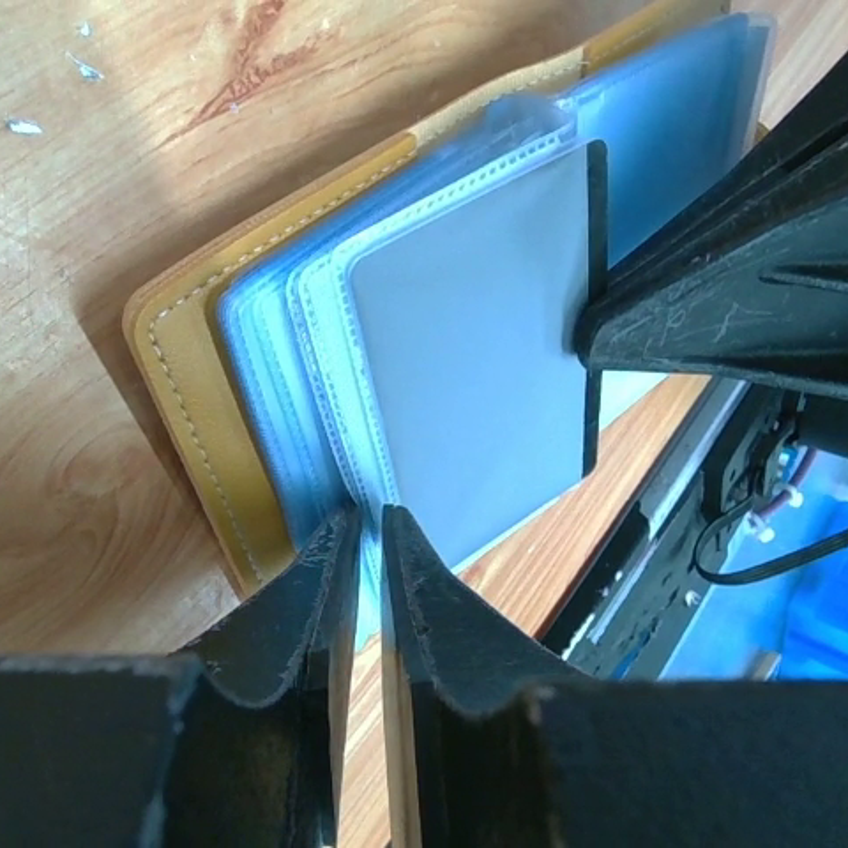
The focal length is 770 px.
Checking alignment with the tan cover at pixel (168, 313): does the arm go left or right? Answer: Left, judging by the image.
